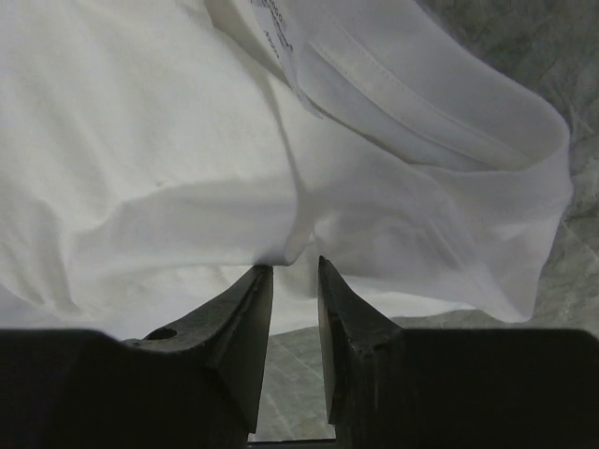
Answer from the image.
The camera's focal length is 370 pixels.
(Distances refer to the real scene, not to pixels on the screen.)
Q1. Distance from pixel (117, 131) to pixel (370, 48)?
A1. 0.096 m

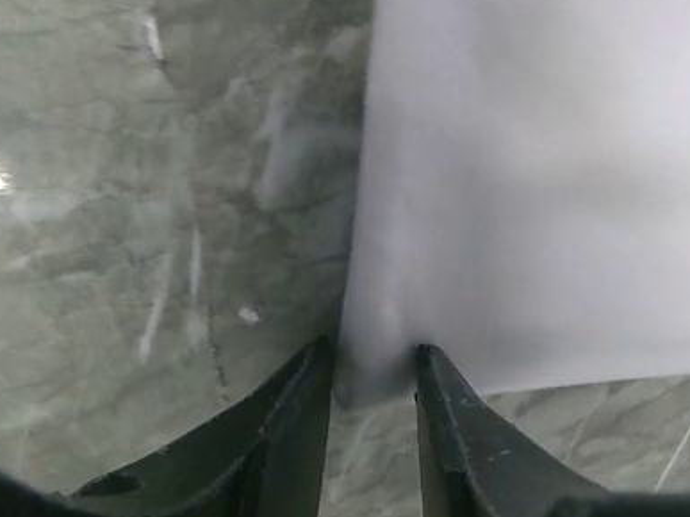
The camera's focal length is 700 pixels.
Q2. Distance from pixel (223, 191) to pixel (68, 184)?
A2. 0.026 m

